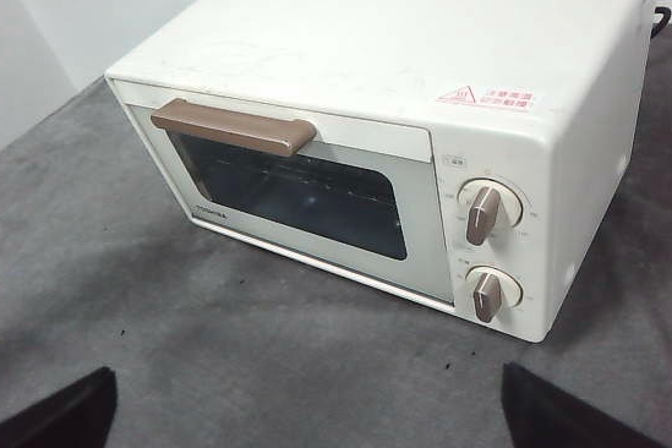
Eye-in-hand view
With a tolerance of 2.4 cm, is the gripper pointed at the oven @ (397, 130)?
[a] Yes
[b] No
b
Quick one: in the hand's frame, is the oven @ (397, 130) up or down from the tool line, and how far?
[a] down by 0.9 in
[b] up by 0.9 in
b
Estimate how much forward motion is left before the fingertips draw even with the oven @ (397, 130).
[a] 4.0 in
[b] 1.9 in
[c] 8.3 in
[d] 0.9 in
c
